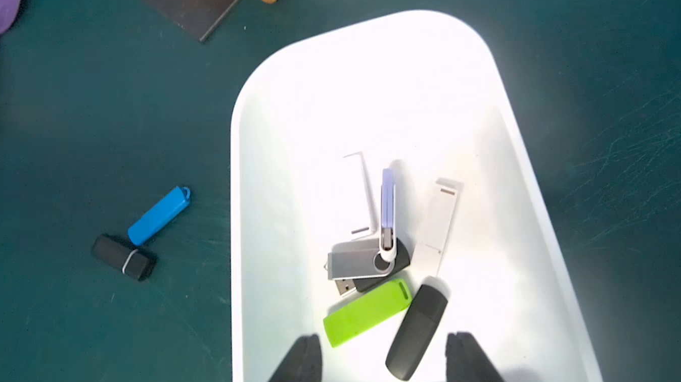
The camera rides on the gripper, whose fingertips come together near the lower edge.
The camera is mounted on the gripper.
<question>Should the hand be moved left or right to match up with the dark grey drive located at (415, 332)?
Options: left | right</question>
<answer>right</answer>
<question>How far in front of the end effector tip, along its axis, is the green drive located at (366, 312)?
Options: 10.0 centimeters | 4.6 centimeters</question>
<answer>10.0 centimeters</answer>
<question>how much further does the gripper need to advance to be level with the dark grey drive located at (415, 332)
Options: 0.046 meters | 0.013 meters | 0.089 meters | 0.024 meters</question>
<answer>0.089 meters</answer>
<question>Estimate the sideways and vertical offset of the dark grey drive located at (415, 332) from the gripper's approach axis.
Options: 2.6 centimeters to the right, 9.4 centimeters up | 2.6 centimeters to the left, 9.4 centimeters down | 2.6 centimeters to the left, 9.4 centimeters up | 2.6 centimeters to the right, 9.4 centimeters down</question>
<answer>2.6 centimeters to the right, 9.4 centimeters down</answer>
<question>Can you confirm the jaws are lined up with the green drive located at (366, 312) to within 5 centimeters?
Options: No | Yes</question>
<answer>No</answer>
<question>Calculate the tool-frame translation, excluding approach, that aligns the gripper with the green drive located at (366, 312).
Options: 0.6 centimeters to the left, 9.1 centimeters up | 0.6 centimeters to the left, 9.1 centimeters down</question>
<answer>0.6 centimeters to the left, 9.1 centimeters down</answer>
